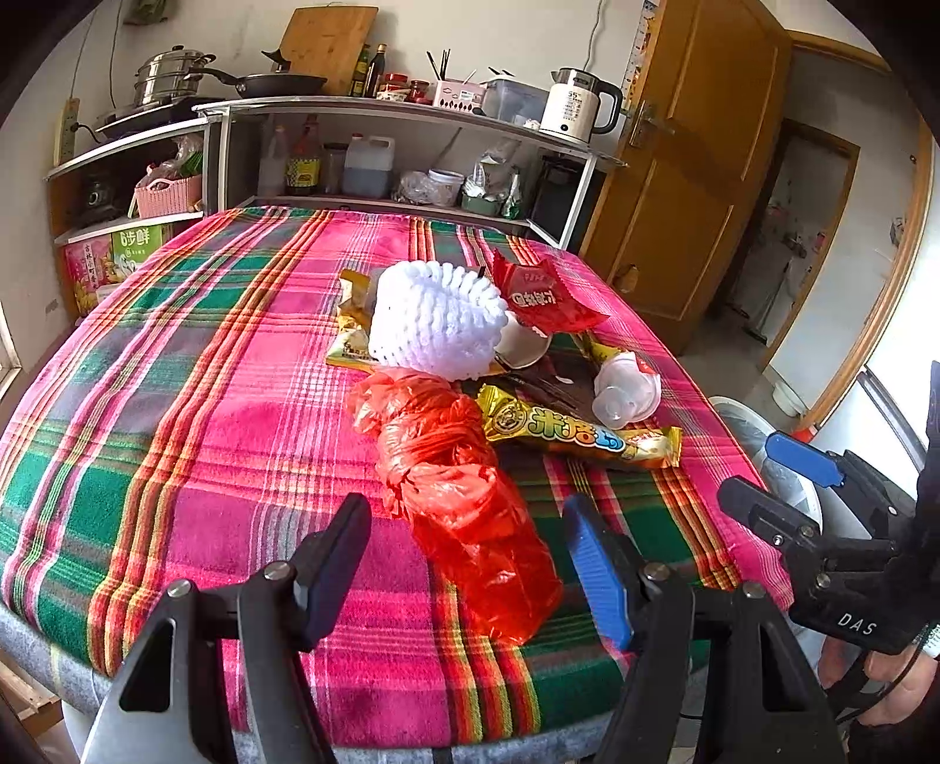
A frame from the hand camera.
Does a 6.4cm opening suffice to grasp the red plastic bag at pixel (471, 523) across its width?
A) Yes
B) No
A)
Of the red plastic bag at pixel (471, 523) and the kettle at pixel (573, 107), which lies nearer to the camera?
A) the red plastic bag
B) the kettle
A)
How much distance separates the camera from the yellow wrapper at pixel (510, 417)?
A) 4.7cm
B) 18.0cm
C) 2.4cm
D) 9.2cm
B)
